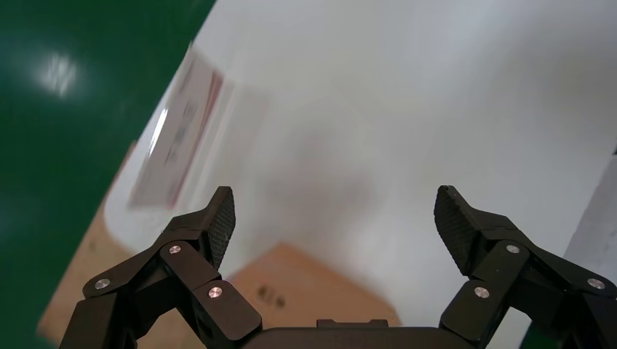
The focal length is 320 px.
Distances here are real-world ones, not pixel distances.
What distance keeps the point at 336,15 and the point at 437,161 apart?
247 mm

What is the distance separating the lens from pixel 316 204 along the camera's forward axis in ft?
1.421

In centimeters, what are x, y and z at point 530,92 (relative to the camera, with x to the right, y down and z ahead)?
(31.0, -12.0, 44.0)

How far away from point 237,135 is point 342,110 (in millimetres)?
149

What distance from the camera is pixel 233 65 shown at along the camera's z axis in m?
0.440

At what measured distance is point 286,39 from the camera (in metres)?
0.441

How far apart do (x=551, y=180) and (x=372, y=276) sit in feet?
0.924

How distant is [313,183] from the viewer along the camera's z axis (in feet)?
1.428

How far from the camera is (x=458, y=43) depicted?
0.442 metres

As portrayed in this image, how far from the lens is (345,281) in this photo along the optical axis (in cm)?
42.4

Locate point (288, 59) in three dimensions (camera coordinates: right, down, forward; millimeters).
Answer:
(-29, -165, 440)

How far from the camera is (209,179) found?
0.437m

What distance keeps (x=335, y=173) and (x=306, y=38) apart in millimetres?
192

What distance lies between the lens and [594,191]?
1.419ft

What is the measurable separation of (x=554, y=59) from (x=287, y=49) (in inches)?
14.78

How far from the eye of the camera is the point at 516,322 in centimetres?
42.0

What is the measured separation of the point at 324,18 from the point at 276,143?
0.619 feet

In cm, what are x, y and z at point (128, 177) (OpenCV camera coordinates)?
(-25.8, -0.1, 44.9)
